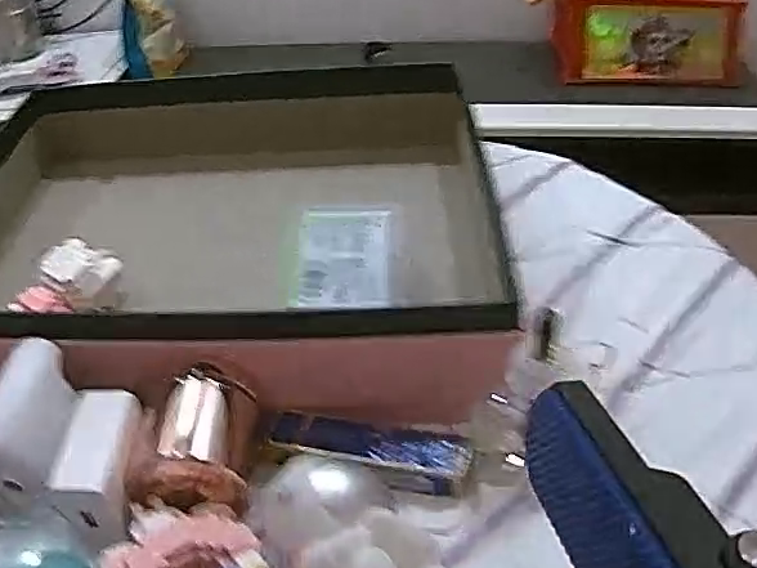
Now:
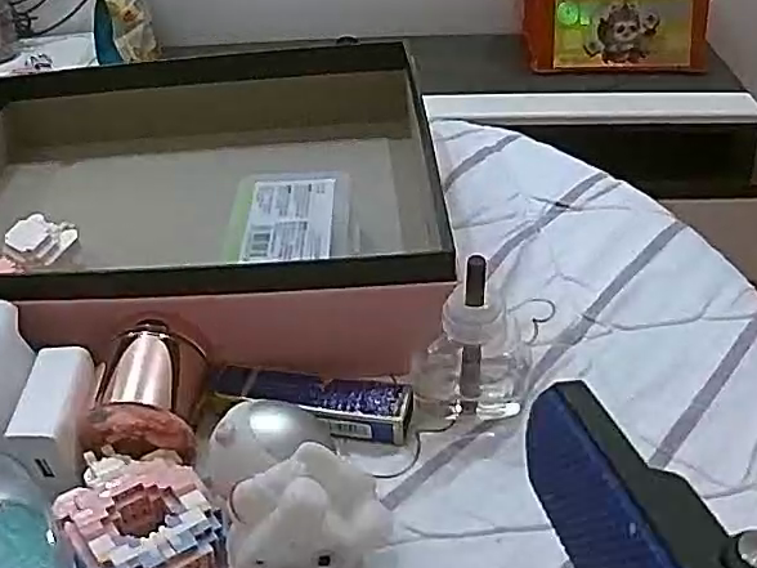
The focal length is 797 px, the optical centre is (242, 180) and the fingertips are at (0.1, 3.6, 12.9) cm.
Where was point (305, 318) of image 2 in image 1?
[363, 366]
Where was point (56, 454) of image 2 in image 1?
[101, 505]
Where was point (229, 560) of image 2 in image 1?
out of view
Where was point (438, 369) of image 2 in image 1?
[498, 419]
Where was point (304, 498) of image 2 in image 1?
out of view
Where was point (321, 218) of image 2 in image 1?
[376, 256]
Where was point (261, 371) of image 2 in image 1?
[316, 418]
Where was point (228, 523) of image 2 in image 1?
out of view
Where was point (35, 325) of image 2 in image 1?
[78, 366]
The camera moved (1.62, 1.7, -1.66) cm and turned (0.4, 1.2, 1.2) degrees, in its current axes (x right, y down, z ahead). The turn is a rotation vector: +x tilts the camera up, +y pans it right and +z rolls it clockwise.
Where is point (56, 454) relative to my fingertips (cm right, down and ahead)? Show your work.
In image 1: (101, 505)
Lens distortion: too large to triangulate
Estimated depth: about 27.5 cm
Right of the camera: about -6.9 cm
Down from the camera: about 10.0 cm
From the fingertips = (right, down, depth) - fingertips = (-6.9, 10.0, 27.5) - (0.1, 3.6, 12.9) = (-7.0, 6.4, 14.6) cm
Between the fingers? no
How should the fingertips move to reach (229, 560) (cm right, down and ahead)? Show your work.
In image 1: out of view, so can't triangulate
Estimated depth: about 23.3 cm
Right of the camera: about -0.4 cm
Down from the camera: about 12.1 cm
From the fingertips = (right, down, depth) - fingertips = (-0.4, 12.1, 23.3) - (0.1, 3.6, 12.9) = (-0.5, 8.5, 10.4) cm
Between the fingers? no
